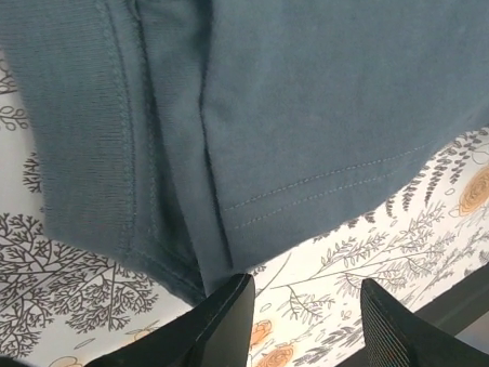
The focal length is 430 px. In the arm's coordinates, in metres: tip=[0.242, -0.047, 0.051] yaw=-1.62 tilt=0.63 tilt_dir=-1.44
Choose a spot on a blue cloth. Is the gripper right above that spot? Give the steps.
Blue cloth: at (223, 115)
Going straight down, the gripper lands at: (247, 221)
Gap right in the picture ≈ -0.009 m
Gap up in the picture ≈ 0.057 m
Picture right, in the arm's axes = (cos(yaw), sin(yaw)) = (cos(-1.62), sin(-1.62)) = (-0.049, -0.999)
Picture up, in the arm's axes = (-sin(yaw), cos(yaw)) = (0.999, -0.049)
Move = gap right · picture right + gap up · picture up = -0.009 · (-0.049, -0.999) + 0.057 · (0.999, -0.049) = (0.057, 0.006) m
New position = tip + move = (0.242, -0.047) + (0.057, 0.006) = (0.299, -0.041) m
Distance to move = √(0.057² + 0.006²) = 0.057 m
Lined up (within 0.02 m)? 0.057 ≥ 0.02, so no
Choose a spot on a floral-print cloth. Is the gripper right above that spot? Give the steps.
Floral-print cloth: at (54, 305)
Going straight down, the gripper lands at: (247, 221)
Gap right in the picture ≈ -0.074 m
Gap up in the picture ≈ -0.001 m
Picture right, in the arm's axes = (cos(yaw), sin(yaw)) = (cos(-1.62), sin(-1.62)) = (-0.049, -0.999)
Picture up, in the arm's axes = (-sin(yaw), cos(yaw)) = (0.999, -0.049)
Move = gap right · picture right + gap up · picture up = -0.074 · (-0.049, -0.999) + (-0.001) · (0.999, -0.049) = (0.003, 0.074) m
New position = tip + move = (0.242, -0.047) + (0.003, 0.074) = (0.245, 0.027) m
Distance to move = √(0.003² + 0.074²) = 0.074 m
Lined up (within 0.02 m)? 0.074 ≥ 0.02, so no
